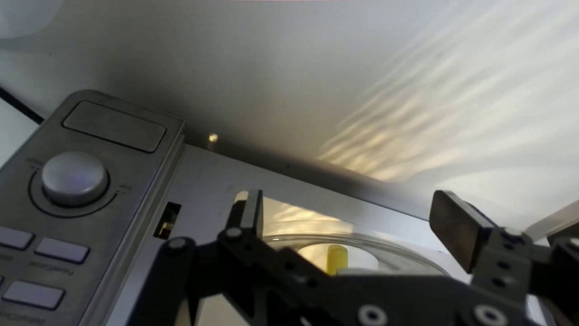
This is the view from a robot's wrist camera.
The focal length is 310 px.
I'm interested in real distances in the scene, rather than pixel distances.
The segment joining pixel [455, 155] and pixel [39, 208] has a length of 0.279 m.
Pixel [39, 208] and pixel [214, 83] differ in depth, and the closer of them is pixel [39, 208].
Along the camera's viewing axis, pixel [197, 218] is 0.221 m out.
Pixel [401, 103] sits 0.214 m from the camera.
The distance between the lens and pixel [455, 155] is 0.244 m.
